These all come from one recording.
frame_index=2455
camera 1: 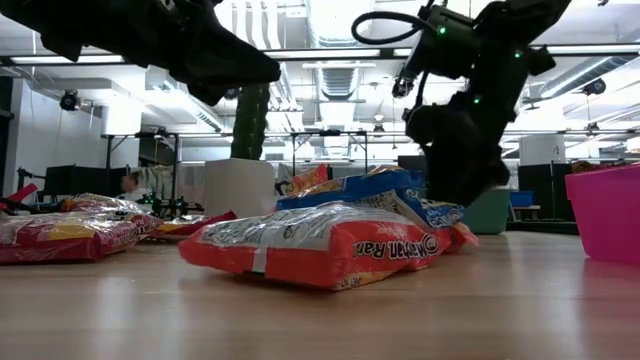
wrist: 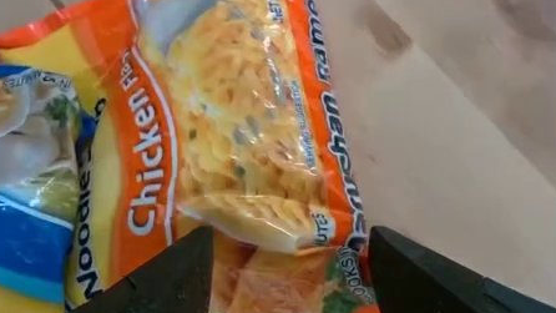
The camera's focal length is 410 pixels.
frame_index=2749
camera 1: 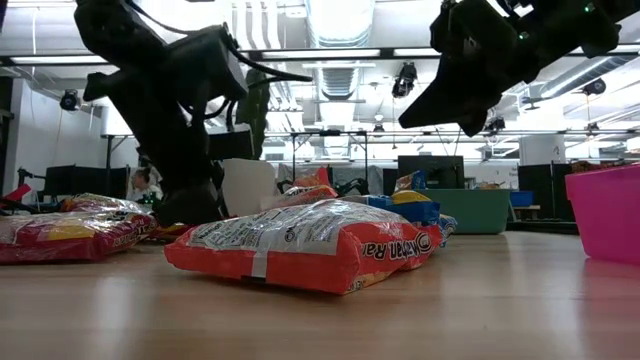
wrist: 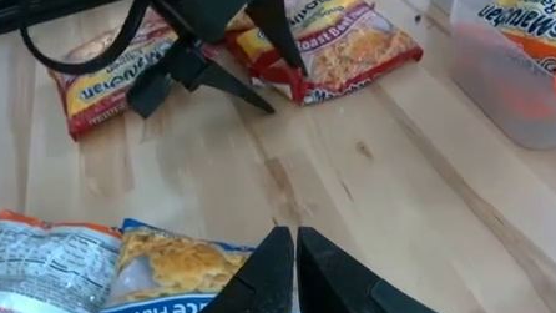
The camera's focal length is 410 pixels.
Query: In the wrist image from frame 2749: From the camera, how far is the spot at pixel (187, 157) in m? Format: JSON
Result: {"estimate_m": 0.322}
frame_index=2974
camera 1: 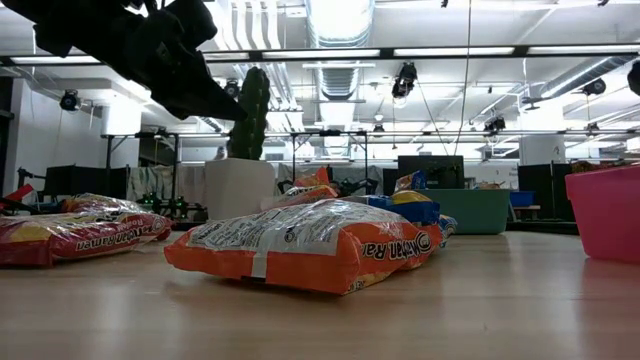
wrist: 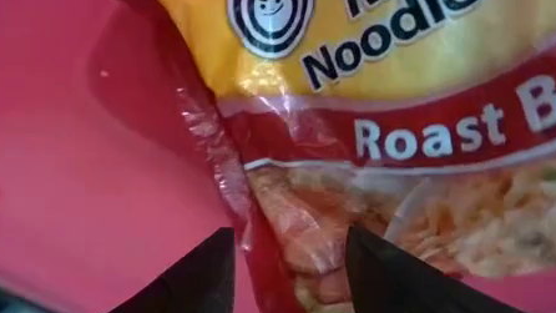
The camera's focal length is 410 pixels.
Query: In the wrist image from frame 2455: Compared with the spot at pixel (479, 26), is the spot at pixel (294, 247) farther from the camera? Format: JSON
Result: {"estimate": false}
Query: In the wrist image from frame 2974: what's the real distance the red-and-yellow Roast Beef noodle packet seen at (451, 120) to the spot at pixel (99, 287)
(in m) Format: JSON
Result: {"estimate_m": 0.177}
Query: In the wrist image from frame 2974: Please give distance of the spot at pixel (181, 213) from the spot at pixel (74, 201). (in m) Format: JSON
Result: {"estimate_m": 0.045}
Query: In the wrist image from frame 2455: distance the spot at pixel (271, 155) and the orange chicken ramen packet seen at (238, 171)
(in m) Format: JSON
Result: {"estimate_m": 0.010}
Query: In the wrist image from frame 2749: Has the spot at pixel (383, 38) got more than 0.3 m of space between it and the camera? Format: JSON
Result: {"estimate": true}
